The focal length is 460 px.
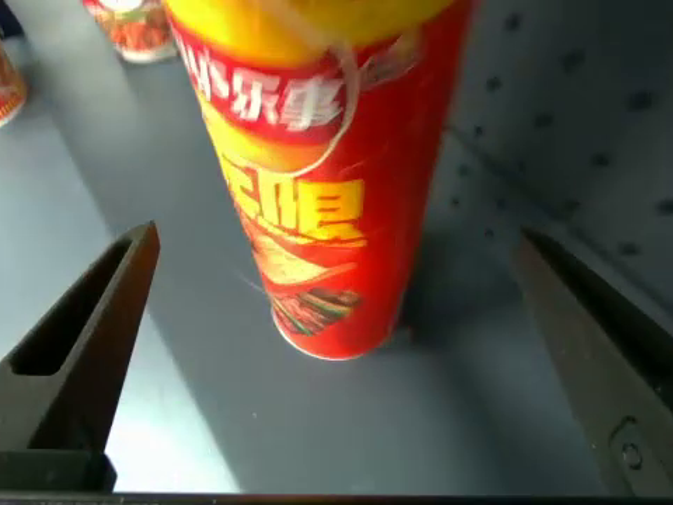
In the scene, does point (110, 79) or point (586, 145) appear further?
point (110, 79)

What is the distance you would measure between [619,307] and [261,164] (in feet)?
0.260

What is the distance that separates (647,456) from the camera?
0.250 ft

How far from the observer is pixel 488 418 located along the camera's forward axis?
0.717 feet

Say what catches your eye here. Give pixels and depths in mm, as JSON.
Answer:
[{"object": "can", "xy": [328, 197], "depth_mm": 113}]

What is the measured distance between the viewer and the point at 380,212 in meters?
0.123

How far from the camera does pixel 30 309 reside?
0.823 feet

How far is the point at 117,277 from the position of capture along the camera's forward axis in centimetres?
9.3

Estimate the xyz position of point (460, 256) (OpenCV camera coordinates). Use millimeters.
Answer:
(68, 2, 258)

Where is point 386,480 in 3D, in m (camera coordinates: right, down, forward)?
(0.022, 0.101, 0.207)

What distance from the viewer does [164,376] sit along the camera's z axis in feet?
0.756

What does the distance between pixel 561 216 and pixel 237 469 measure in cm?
18.1

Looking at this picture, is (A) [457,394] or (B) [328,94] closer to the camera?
(B) [328,94]

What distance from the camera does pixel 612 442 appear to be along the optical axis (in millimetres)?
85

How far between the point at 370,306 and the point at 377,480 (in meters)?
0.089

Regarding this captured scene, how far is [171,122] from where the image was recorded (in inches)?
12.79

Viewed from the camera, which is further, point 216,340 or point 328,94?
point 216,340

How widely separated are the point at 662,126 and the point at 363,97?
0.108m
